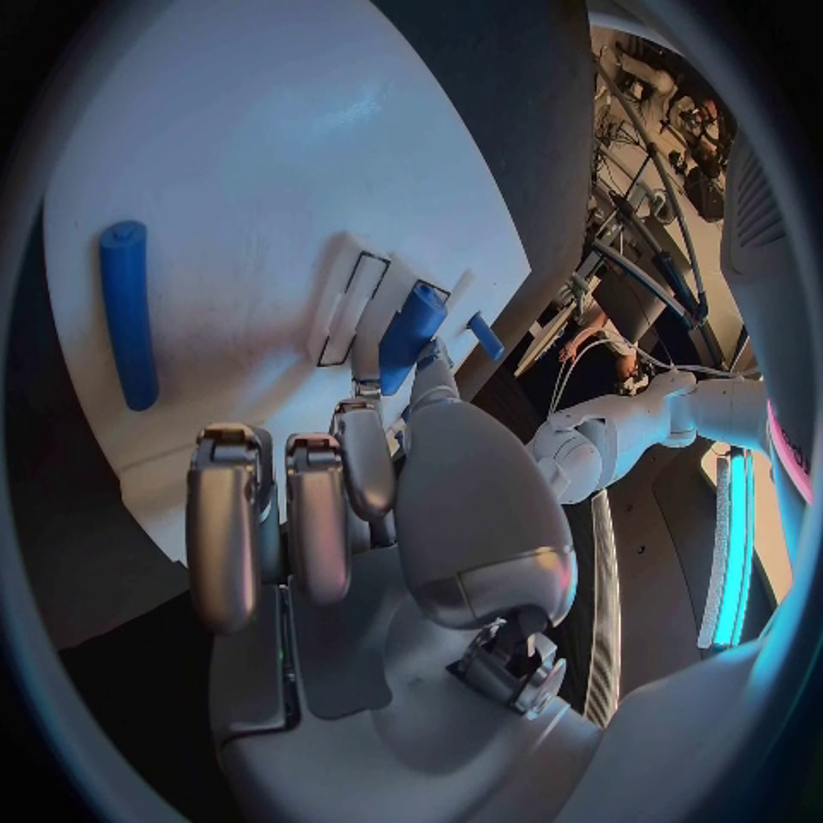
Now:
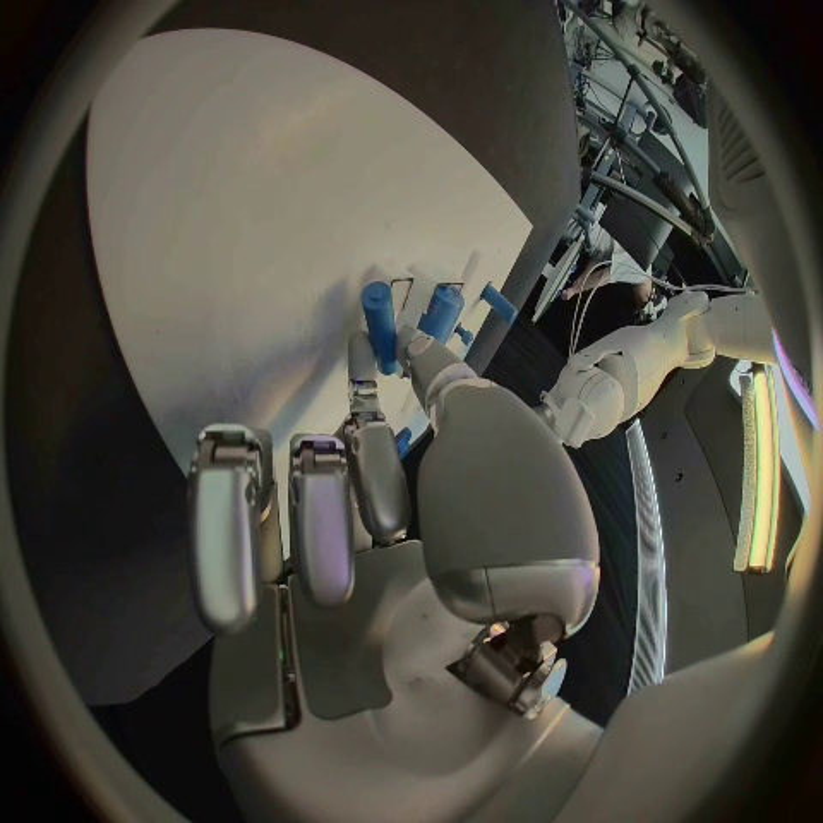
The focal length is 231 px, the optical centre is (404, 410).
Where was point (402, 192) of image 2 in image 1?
[393, 159]
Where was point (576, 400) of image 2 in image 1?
[552, 461]
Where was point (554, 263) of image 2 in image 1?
[543, 324]
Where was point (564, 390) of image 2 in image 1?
[540, 448]
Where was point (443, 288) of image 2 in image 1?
[424, 289]
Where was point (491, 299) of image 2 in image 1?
[479, 332]
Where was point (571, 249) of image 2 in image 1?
[561, 314]
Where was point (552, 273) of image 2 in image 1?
[540, 333]
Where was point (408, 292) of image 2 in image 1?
[382, 277]
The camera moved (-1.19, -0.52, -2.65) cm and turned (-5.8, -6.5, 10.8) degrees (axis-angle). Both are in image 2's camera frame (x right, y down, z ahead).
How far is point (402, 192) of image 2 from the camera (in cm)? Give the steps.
Same point in image 1: (393, 159)
Lens distortion: too large to triangulate
Depth ≈ 9.4 cm
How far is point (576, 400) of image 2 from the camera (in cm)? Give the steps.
Same point in image 1: (552, 461)
Lens distortion: too large to triangulate
Depth ≈ 28.6 cm
